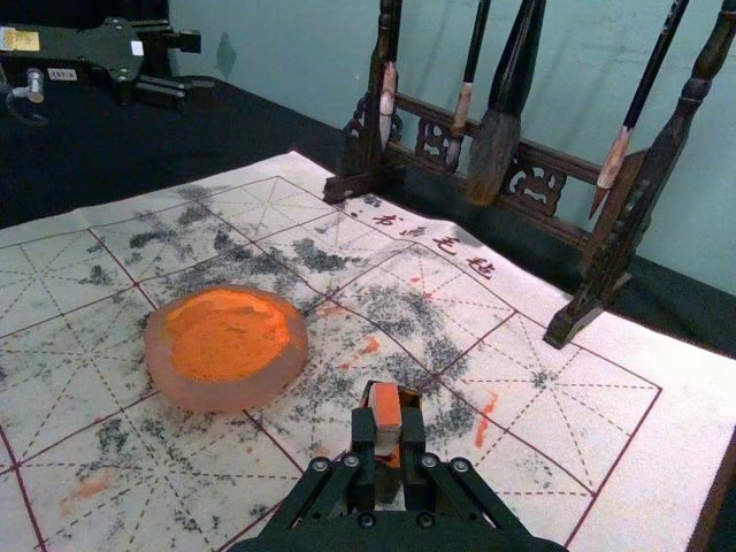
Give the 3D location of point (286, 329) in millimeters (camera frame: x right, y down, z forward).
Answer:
(-48, 33, 280)

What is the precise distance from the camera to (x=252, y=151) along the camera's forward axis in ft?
1.81

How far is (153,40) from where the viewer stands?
39.0cm

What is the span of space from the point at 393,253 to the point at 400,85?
0.27 meters

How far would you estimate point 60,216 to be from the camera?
0.40m

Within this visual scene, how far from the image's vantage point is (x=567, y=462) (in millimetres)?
233

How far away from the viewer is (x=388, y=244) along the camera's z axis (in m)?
0.39

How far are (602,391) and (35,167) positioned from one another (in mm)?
555

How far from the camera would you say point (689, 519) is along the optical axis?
0.696ft

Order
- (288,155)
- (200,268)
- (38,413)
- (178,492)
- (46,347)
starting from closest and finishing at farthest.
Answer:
(178,492)
(38,413)
(46,347)
(200,268)
(288,155)

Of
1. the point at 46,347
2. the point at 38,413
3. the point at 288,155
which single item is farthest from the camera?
the point at 288,155

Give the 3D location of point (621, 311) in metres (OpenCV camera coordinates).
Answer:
(0.193, 0.026, 0.338)

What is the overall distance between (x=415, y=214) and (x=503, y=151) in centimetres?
13.8

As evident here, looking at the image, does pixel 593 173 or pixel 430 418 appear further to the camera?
pixel 593 173

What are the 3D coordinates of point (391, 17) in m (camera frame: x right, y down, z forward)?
(0.021, -0.208, 0.361)

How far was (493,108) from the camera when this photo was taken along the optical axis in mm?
306

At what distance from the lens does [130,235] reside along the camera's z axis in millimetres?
380

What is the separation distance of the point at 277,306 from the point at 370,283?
0.08m

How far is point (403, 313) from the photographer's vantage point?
31.3cm

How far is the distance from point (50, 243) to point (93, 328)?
120 mm

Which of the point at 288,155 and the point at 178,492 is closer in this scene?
the point at 178,492

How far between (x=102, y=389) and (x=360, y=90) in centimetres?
47.6
